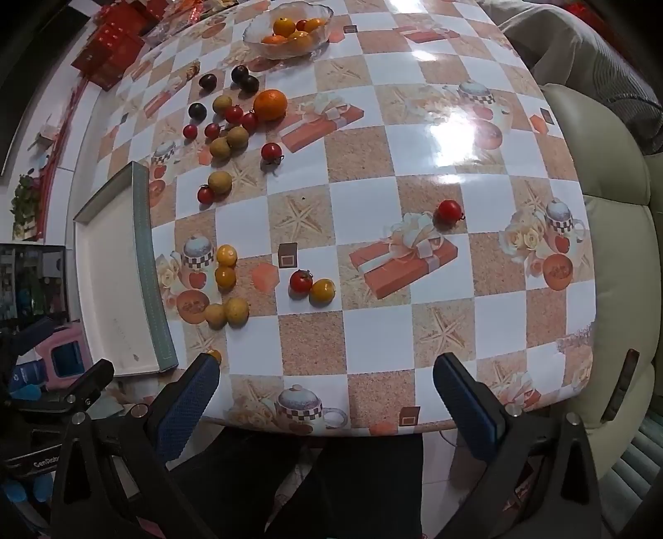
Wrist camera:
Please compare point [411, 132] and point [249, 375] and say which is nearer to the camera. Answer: Point [411, 132]
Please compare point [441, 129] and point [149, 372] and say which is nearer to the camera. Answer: Point [441, 129]
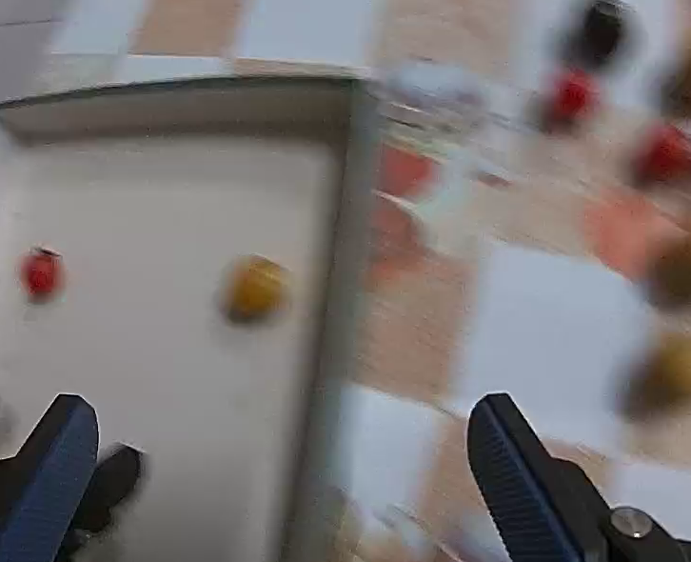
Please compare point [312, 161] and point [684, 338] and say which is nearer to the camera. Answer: Point [684, 338]
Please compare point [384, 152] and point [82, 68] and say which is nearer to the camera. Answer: Point [384, 152]
